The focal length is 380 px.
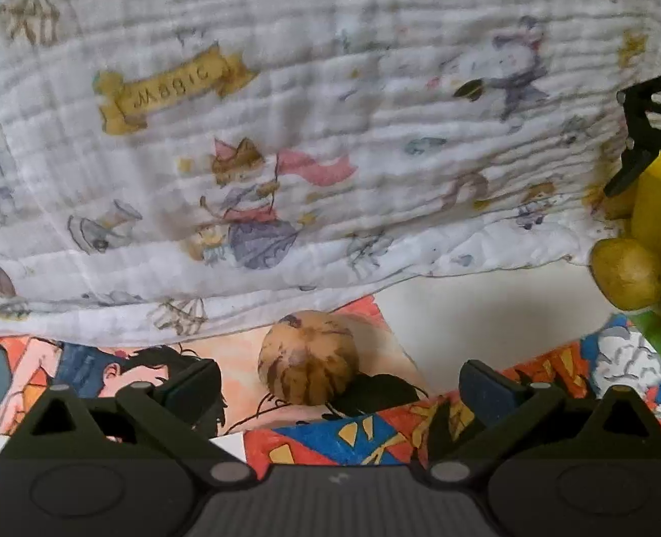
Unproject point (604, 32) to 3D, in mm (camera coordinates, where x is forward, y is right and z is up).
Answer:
(161, 181, 158)

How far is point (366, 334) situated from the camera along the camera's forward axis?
9.02 inches

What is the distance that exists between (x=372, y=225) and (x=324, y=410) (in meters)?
0.111

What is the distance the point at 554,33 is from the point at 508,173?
0.102 m

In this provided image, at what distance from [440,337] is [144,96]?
0.211m

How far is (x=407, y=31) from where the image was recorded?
15.0cm

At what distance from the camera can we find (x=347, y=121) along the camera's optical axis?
17.4 centimetres

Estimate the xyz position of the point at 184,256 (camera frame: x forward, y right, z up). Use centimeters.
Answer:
(19.4, -8.0, 0.7)

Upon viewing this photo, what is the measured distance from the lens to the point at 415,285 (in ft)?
0.838

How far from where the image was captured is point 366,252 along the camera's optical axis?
0.236m

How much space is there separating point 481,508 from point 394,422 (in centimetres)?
14.3

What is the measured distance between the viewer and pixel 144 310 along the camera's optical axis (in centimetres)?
20.1

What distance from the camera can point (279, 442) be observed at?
0.550 ft

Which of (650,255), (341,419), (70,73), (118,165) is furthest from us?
(650,255)

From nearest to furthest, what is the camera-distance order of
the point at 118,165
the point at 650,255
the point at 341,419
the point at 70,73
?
the point at 70,73 → the point at 118,165 → the point at 341,419 → the point at 650,255

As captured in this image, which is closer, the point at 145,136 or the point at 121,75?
the point at 121,75

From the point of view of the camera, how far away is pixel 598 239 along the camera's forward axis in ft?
0.908

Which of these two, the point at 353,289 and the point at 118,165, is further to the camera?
the point at 353,289

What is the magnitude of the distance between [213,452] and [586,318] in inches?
10.45

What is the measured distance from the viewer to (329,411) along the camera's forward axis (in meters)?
0.190

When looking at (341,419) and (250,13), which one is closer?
(250,13)

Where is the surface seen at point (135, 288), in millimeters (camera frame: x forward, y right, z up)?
(195, -112, -12)

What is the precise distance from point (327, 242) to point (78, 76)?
0.165 meters
